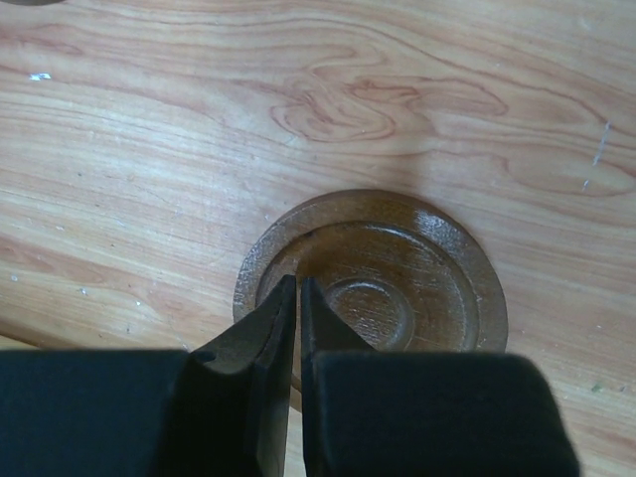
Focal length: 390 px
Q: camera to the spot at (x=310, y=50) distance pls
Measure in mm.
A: around 135 mm
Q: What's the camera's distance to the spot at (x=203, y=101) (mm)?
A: around 148 mm
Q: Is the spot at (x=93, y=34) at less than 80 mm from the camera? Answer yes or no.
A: no
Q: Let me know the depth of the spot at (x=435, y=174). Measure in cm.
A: around 14.1 cm
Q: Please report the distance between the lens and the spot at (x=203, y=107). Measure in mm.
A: around 148 mm
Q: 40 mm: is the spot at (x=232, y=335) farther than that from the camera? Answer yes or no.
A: yes
